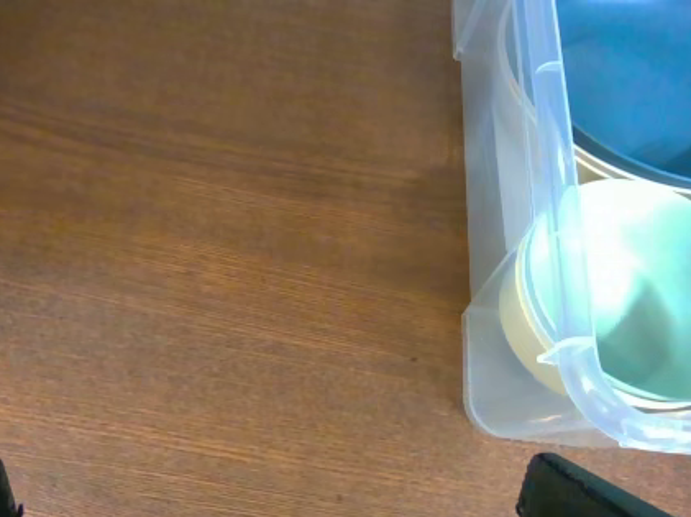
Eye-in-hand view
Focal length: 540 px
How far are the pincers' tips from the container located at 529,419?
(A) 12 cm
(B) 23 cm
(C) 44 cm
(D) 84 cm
B
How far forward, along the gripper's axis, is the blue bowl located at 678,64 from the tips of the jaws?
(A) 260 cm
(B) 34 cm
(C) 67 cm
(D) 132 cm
B
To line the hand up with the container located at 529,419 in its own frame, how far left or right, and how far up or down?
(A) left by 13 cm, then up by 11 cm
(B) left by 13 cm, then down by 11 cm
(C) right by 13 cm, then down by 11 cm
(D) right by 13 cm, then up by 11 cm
C
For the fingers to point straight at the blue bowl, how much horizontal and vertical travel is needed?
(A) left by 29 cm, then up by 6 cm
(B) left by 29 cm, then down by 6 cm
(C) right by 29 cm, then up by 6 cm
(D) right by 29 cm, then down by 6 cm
C
